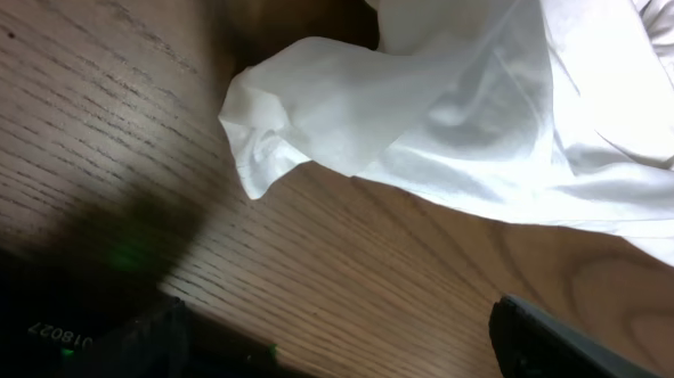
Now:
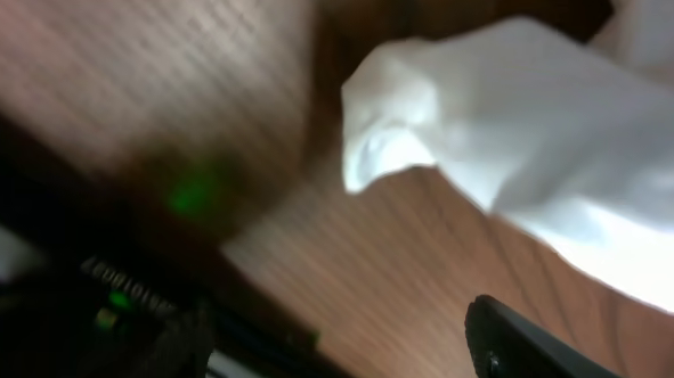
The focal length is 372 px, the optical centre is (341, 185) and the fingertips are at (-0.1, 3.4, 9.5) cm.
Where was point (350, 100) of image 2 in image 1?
[227, 125]
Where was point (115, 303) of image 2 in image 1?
[68, 358]
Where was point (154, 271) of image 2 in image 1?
[102, 324]
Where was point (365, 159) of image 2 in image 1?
[256, 169]
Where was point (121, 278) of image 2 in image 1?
[70, 335]
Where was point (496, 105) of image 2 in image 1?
[318, 98]
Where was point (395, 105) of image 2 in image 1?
[259, 119]
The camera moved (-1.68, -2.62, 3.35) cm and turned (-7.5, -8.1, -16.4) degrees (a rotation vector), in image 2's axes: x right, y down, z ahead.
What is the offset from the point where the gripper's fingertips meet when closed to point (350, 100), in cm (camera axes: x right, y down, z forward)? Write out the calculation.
Match in image 1: (227, 125)
Lens distortion: small
With the camera's turn undone = (227, 125) rotated by (7.5, 8.1, 16.4) degrees = (307, 54)
Shift in y = 54 - 100 = -46 px
Pixels from centre = 54 - 185 = -131 px
Depth = (focal length * move down - pixels from centre * move ahead) / shift = (372 * (-2.62) - (-131) * 3.35) / (-46) = (-974.64 - (-438.85)) / (-46) = -535.79 / (-46) = 11.6 cm
Right of the camera = (x - centre x) * depth / focal length = (350 - 341) * 11.6 / 372 = 0.3 cm
Down from the camera = (y - centre y) * depth / focal length = (100 - 185) * 11.6 / 372 = -2.7 cm
From the fingertips = (right, down, depth) - fingertips = (0.3, -2.7, 11.6) - (-0.1, 3.4, 9.5) = (0.4, -6.1, 2.1) cm
If I closed now, would that point be between the fingertips? no
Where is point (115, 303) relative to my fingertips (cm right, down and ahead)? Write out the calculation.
Match in image 1: (68, 358)
Lens distortion: small
With the camera's turn undone = (68, 358) rotated by (7.5, 8.1, 16.4) degrees = (123, 225)
Shift in y = 225 - 303 = -78 px
Pixels from centre = 225 - 185 = 40 px
Depth = (focal length * move down - pixels from centre * move ahead) / shift = (372 * (-2.62) - 40 * 3.35) / (-78) = (-974.64 - 134) / (-78) = -1108.64 / (-78) = 14.2 cm
Right of the camera = (x - centre x) * depth / focal length = (115 - 341) * 14.2 / 372 = -8.6 cm
Down from the camera = (y - centre y) * depth / focal length = (303 - 185) * 14.2 / 372 = 4.5 cm
From the fingertips = (right, down, depth) - fingertips = (-8.6, 4.5, 14.2) - (-0.1, 3.4, 9.5) = (-8.5, 1.1, 4.7) cm
If I closed now, would that point be between the fingertips? no
